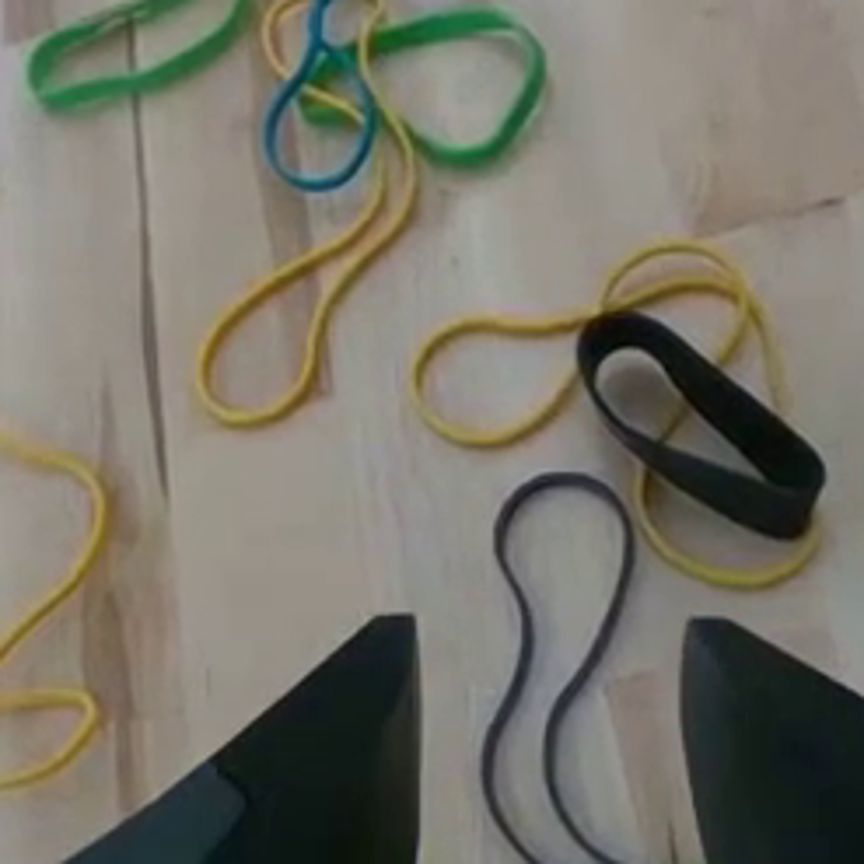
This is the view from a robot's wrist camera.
A hand reaching in from which edge of the photo is more likely to knock the black strip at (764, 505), right or left?
(A) right (B) left
Answer: (A) right
Trimming one side off the image so that the black strip stays in, which side goes, the left or right?
(A) left (B) right
Answer: (A) left
